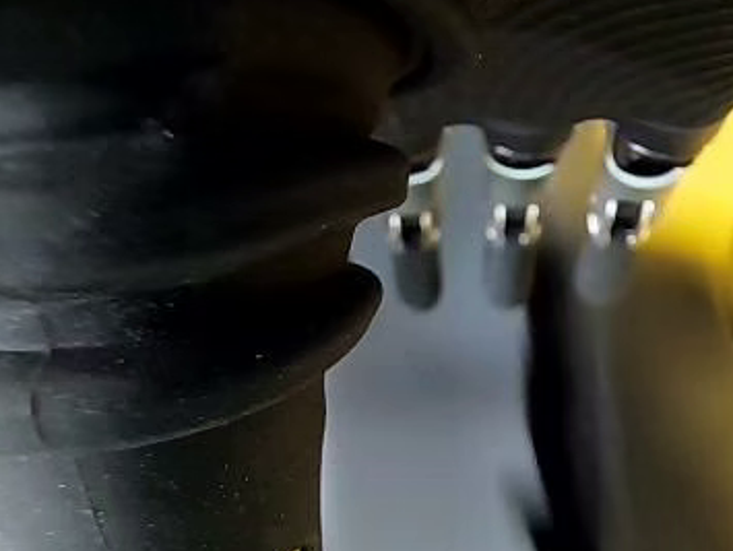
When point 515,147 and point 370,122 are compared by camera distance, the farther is point 515,147.
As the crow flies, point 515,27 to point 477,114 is 3 centimetres.
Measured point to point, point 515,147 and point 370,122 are 8 centimetres apart.
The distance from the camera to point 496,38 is 8 centimetres.
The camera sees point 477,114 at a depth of 11 centimetres.
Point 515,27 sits 8 centimetres from the camera.
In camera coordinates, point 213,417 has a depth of 6 centimetres.
